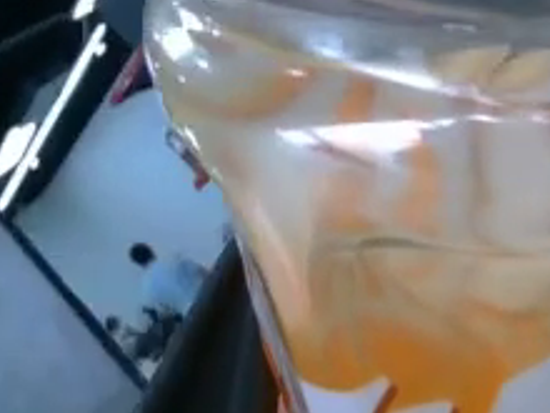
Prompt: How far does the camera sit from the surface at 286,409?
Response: I'd estimate 8.7 centimetres.

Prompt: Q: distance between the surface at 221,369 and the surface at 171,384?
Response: Close to 0.6 centimetres.

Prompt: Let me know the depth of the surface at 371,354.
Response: The depth is 7.5 centimetres.

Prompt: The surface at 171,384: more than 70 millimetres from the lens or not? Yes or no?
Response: yes

